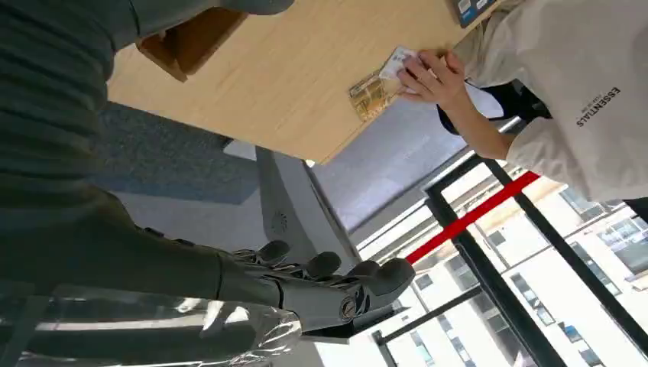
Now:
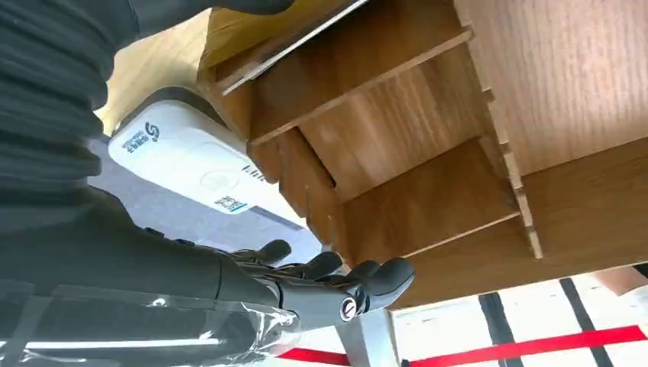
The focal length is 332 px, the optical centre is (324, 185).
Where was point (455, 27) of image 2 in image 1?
out of view
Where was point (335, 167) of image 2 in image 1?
out of view
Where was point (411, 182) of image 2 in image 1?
out of view
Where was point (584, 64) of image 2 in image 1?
out of view
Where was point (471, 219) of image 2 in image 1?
out of view
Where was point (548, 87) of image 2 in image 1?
out of view
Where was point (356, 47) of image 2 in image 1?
out of view
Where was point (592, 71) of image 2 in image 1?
out of view
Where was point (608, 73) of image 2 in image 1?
out of view
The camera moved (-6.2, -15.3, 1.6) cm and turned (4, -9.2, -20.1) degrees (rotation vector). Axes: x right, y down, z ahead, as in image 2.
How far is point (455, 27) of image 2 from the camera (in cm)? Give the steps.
In image 1: out of view, so can't triangulate
Depth ≈ 11.5 cm
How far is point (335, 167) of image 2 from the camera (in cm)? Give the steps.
In image 1: out of view, so can't triangulate
Depth ≈ 21.0 cm
